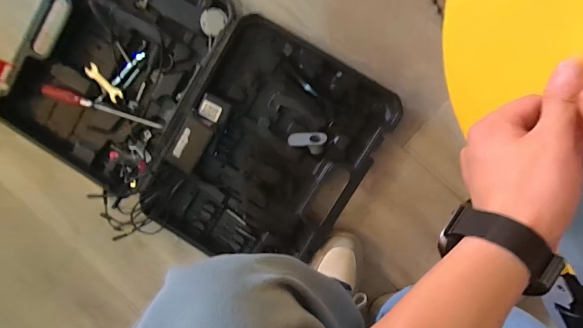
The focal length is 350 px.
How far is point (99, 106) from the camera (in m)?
0.633
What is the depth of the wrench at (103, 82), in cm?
65.7
